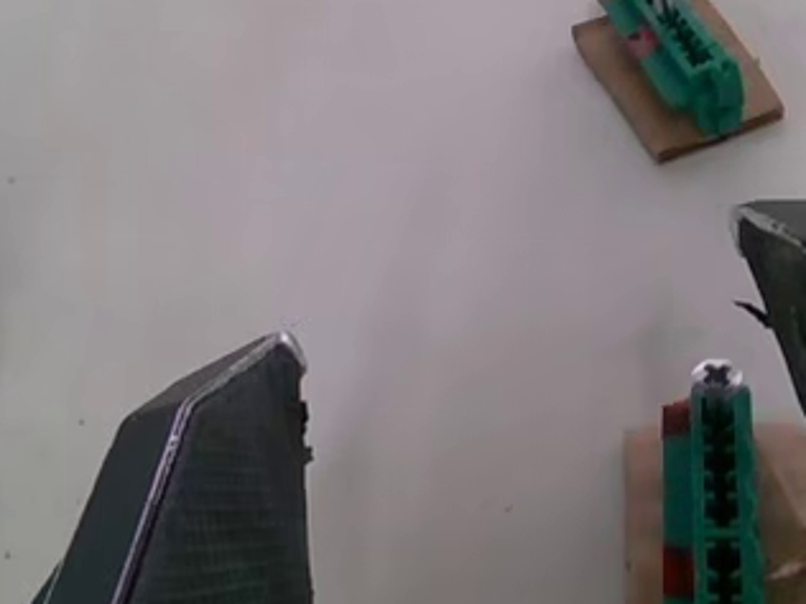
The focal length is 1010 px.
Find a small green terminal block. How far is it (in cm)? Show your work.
Pixel: (715, 602)
Opposite edges: (665, 524), (757, 523)
Span in pixels = √((757 - 665)² + (524 - 523)²) = 92 px
Actual span ≈ 1.0 cm
Depth = focal length · actual span / span in pixels = 1010 · 1.0 / 92 = 11.0 cm
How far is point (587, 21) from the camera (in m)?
0.192
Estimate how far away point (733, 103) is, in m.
0.169
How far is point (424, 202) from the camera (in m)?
0.168
